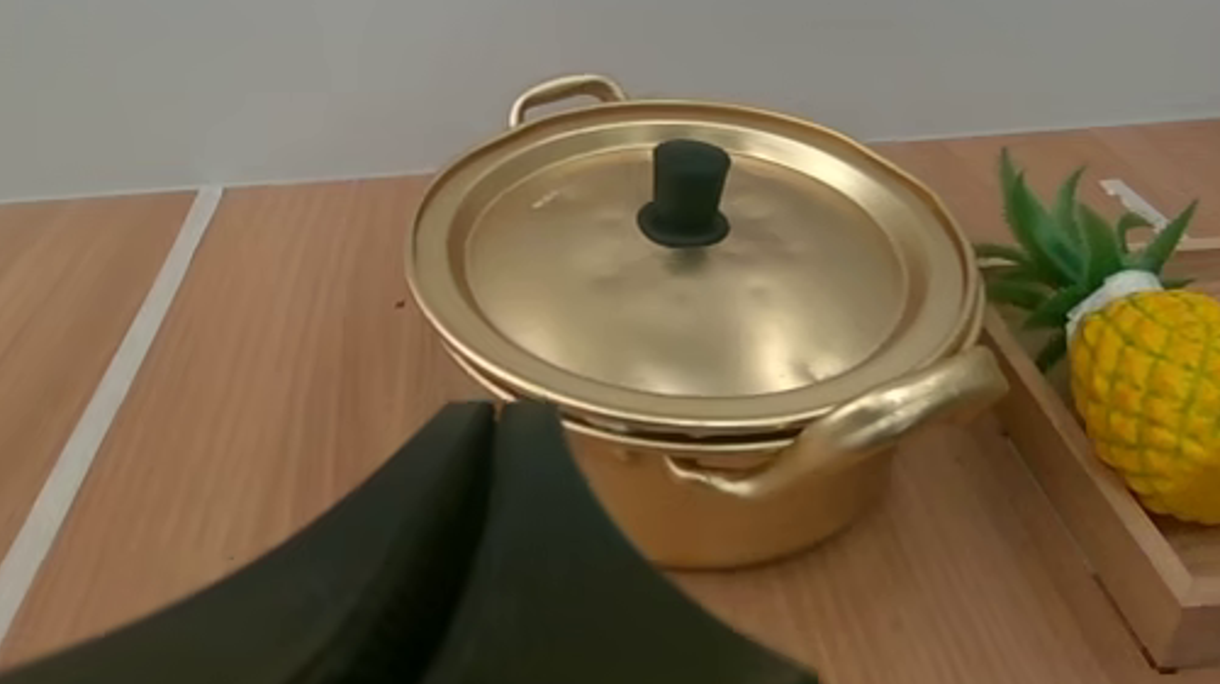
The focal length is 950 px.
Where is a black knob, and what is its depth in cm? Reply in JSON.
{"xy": [685, 215], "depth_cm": 27.8}
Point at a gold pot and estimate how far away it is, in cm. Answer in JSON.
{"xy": [739, 300], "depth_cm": 26.2}
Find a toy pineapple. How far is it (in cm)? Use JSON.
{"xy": [1209, 417], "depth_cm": 24.3}
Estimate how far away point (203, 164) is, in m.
0.481
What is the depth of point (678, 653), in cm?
6.1
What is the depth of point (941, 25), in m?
0.481
